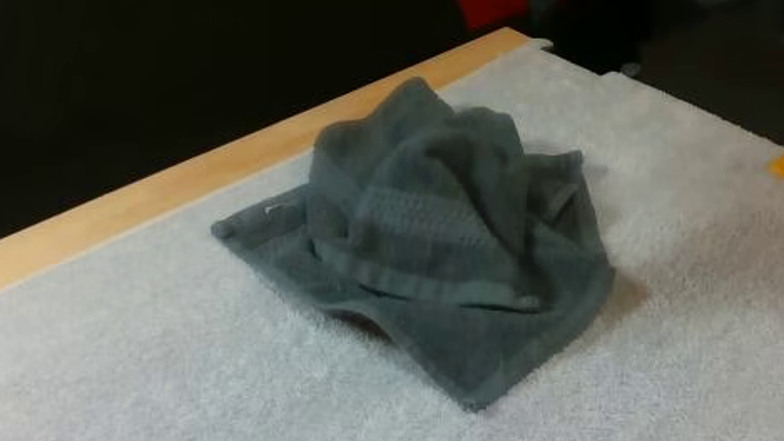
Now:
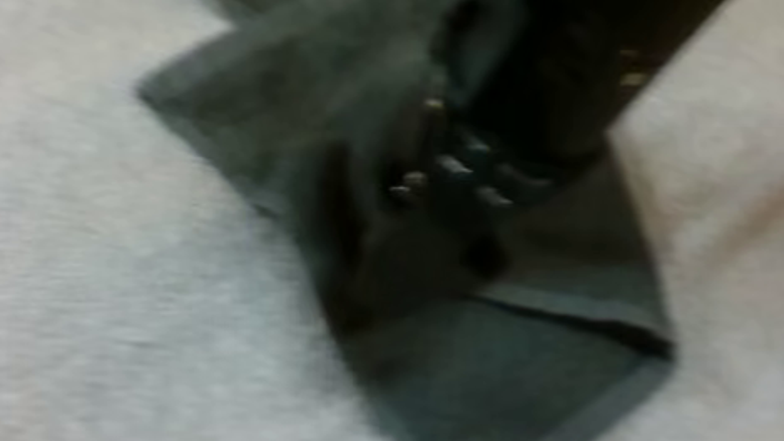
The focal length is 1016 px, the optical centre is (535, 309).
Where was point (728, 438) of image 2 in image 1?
out of view
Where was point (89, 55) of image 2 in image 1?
out of view
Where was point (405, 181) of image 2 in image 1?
moved
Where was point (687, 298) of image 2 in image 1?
out of view
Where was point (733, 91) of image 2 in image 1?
out of view
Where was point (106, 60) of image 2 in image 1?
out of view
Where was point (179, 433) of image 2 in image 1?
out of view
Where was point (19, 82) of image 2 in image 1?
out of view
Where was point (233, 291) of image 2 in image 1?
out of view
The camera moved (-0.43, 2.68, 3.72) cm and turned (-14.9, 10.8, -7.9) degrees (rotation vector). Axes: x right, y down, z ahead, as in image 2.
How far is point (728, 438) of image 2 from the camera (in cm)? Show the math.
Same point in image 1: out of view, so can't triangulate
Estimated depth ≈ 44.6 cm
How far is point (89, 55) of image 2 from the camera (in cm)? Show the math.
Same point in image 1: out of view, so can't triangulate
Estimated depth ≈ 46.9 cm
